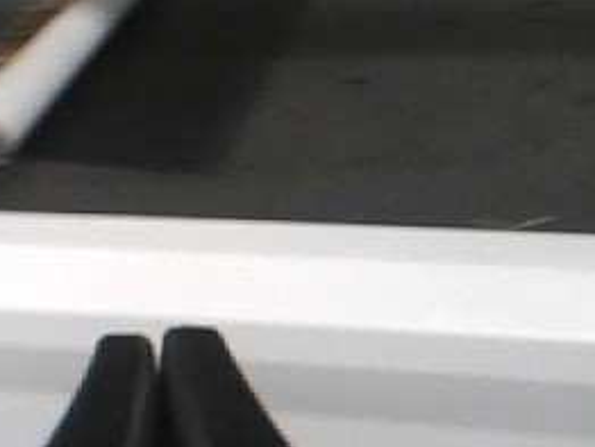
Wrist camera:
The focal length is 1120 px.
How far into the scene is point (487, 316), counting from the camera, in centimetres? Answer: Roughly 42.5 centimetres
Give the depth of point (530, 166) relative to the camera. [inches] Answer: Roughly 22.0 inches
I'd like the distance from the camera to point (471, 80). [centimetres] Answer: Roughly 65.5 centimetres
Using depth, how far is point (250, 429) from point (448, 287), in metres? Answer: Roughly 0.347 metres
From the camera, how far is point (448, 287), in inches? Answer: Roughly 17.2 inches
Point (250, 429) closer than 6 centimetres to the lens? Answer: No
